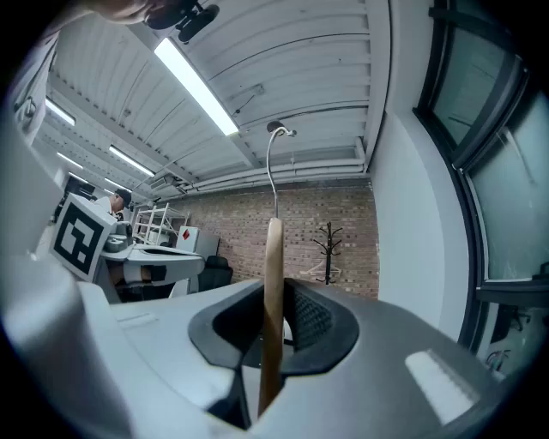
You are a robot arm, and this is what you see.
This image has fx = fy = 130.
- Which is the more distant of the spot at (285, 185) and the small coat rack seen at (328, 248)? Tell me briefly.
- the spot at (285, 185)
- If I'm looking through this camera, how far away is the spot at (269, 135)? Tell me briefly.
- Maybe 1.7 metres.
- What's nearer the camera in this picture, the spot at (252, 232) or the spot at (344, 266)? Answer in a sentence.
- That's the spot at (344, 266).
- From the small coat rack seen at (328, 248), how far is the spot at (344, 266)? Tell me briefly.
- Roughly 0.4 metres in a straight line.
- Taking the spot at (368, 188) as the reference, how far behind it is the spot at (209, 202) in depth? Tell me briefly.
- Something like 1.1 metres.
- Give the depth of the spot at (180, 170) relative to the camera. Answer in a sentence.
- It's roughly 2.6 metres from the lens.
